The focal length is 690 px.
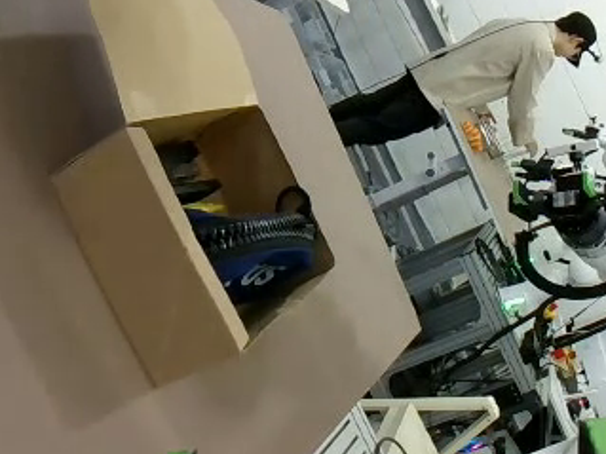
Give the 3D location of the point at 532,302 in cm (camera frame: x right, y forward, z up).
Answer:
(88.0, 253.4, -29.1)

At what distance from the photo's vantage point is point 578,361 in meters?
2.699

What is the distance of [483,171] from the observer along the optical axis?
2555 mm

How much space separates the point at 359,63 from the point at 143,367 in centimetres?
396.4

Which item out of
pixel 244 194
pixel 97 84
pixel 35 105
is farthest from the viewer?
pixel 244 194

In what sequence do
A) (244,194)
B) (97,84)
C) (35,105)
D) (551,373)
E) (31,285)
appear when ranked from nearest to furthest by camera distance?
(31,285), (35,105), (97,84), (244,194), (551,373)

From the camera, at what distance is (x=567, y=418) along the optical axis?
2452 millimetres

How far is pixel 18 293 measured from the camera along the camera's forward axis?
434 mm

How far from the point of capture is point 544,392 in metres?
2.519

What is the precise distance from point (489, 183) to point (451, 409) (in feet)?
4.141

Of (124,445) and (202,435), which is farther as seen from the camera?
(202,435)

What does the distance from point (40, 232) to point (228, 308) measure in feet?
0.485

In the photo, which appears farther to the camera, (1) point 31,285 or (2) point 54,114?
(2) point 54,114

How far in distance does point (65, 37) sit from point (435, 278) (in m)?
2.432

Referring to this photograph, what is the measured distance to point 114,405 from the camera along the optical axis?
1.548ft

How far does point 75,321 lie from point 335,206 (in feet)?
1.926

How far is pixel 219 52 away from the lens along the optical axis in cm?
64.4

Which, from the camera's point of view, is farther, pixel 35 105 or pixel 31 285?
pixel 35 105

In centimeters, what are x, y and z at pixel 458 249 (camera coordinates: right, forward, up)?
(66.1, 287.9, -9.6)

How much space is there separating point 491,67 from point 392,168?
162.7 centimetres

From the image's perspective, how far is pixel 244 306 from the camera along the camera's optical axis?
64.6 cm

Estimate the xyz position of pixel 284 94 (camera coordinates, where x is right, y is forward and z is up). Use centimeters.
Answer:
(-3.0, 101.0, 19.7)

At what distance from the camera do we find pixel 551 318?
108.02 inches
